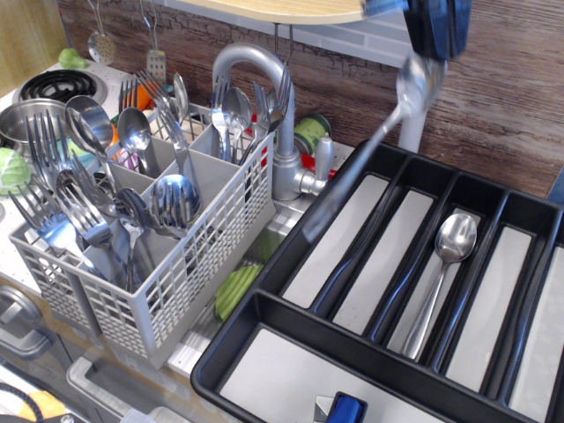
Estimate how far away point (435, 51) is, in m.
0.341
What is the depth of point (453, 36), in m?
0.347
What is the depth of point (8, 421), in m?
0.251
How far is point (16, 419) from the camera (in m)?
0.252
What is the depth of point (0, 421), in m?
0.251
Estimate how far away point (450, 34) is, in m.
0.349
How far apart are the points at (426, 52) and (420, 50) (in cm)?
0.6
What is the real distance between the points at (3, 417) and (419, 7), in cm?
31.9
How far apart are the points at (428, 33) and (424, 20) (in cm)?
0.8
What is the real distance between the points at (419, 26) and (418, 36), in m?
0.007
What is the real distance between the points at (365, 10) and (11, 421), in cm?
29.5
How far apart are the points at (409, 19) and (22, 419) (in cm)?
31.9
